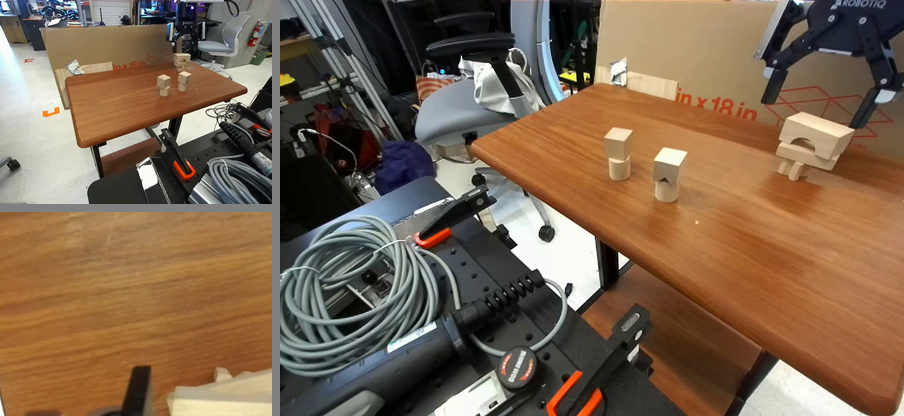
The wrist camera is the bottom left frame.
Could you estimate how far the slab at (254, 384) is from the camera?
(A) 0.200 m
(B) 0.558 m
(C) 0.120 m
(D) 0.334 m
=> A
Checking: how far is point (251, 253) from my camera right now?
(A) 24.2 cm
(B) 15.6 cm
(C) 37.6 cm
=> A
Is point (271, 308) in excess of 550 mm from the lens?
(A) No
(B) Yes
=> A
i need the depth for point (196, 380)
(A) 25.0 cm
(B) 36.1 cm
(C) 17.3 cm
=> A
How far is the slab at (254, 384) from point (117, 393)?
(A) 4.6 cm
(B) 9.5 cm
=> B
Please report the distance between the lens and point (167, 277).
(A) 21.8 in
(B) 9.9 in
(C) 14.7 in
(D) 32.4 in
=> B
